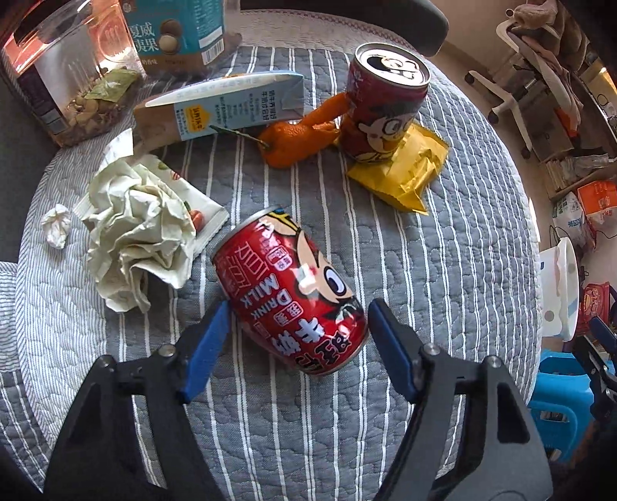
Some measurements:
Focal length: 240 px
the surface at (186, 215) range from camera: 11.3 cm
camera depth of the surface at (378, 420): 13.7 cm
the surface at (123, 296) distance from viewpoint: 11.3 cm
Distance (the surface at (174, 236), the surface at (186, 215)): 1.4 cm
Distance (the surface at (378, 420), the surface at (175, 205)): 19.9 cm
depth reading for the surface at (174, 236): 10.6 cm
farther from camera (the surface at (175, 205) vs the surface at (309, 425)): the surface at (309, 425)
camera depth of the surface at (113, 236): 9.6 cm
